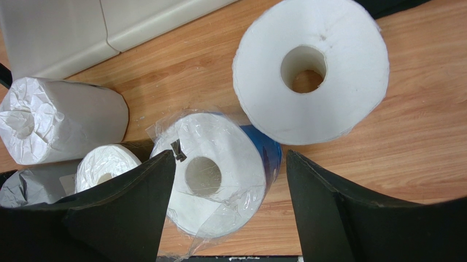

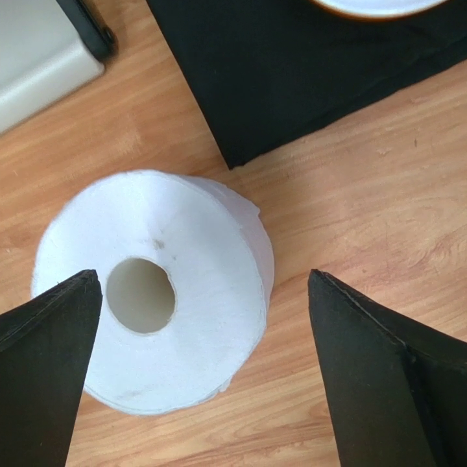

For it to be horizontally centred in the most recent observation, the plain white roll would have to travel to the right.
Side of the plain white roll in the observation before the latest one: right.
